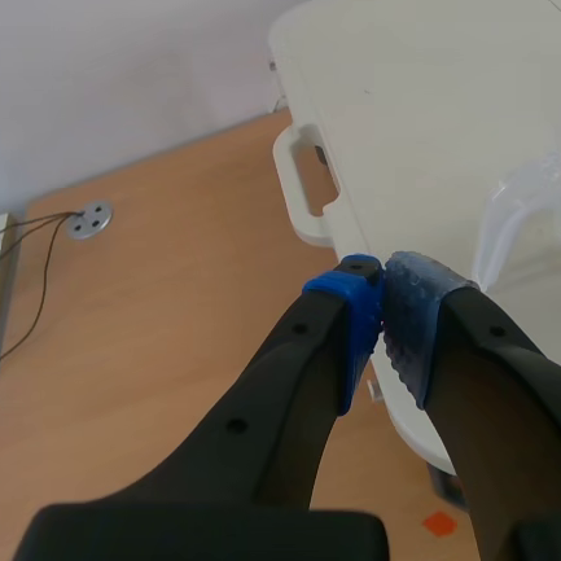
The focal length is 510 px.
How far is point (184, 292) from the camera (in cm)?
64.8
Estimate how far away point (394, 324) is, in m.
0.121
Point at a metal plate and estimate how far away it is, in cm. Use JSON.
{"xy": [87, 224], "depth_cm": 76.7}
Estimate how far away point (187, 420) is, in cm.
54.6
